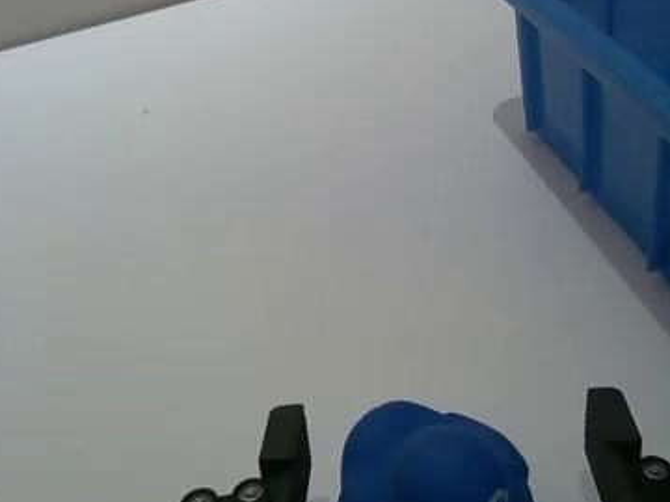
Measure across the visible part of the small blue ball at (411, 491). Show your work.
True size ~ 4.2 cm
Opposite edges: (339, 499), (528, 479)
Size in pixels = sqrt((528 - 339)**2 + (499 - 479)**2) = 190 px
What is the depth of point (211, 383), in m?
0.206
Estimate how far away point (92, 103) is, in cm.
34.7
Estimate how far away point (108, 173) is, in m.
0.295
